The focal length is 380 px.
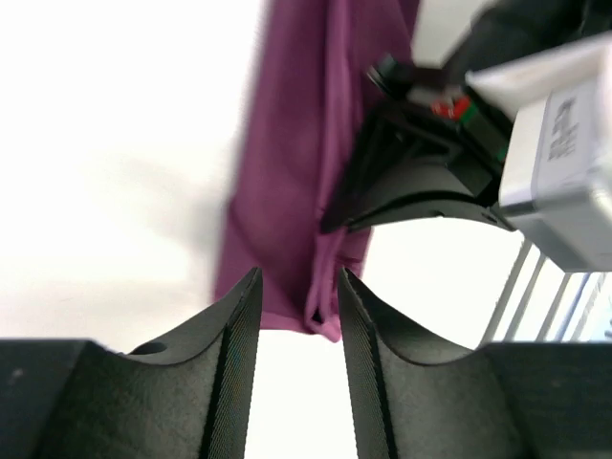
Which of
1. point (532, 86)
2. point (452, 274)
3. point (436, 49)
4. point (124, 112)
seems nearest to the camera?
point (532, 86)

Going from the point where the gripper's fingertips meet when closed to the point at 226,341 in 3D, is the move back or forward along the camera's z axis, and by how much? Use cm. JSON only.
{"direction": "back", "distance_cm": 6.8}

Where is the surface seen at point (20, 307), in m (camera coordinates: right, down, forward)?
(-0.173, 0.046, 0.224)

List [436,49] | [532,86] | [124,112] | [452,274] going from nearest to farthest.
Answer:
[532,86]
[124,112]
[436,49]
[452,274]

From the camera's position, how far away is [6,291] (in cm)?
22.1

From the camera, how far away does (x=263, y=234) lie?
0.235 meters

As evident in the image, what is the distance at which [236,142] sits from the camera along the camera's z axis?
0.768 ft

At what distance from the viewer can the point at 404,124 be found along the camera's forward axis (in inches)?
6.82

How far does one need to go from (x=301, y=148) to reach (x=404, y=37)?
93mm

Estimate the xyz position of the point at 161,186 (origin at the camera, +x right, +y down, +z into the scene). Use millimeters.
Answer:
(-89, -27, 229)

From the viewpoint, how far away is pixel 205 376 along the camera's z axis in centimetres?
6.5

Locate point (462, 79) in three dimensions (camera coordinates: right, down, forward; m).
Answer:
(0.059, -0.058, 0.141)

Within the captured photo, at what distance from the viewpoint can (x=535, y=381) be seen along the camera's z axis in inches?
1.26

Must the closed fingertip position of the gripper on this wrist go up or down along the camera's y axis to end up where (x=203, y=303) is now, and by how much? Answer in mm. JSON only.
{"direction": "down", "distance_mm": 29}

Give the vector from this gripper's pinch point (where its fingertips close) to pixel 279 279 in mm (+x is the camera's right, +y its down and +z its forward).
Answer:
(-14, 13, 94)

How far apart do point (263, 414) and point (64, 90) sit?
24.4 centimetres

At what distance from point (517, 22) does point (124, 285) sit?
24.5 centimetres

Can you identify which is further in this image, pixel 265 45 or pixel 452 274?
pixel 452 274

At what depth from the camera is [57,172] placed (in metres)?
0.217

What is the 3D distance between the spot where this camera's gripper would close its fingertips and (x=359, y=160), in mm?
98

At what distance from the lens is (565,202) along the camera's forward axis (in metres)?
0.089

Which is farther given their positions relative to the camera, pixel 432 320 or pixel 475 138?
pixel 432 320

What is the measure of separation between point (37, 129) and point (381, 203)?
0.197 m

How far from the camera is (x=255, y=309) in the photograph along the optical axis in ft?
0.407

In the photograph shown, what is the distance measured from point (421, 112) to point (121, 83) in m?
0.170

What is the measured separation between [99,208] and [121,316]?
0.227 ft

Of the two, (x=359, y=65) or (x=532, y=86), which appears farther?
(x=359, y=65)
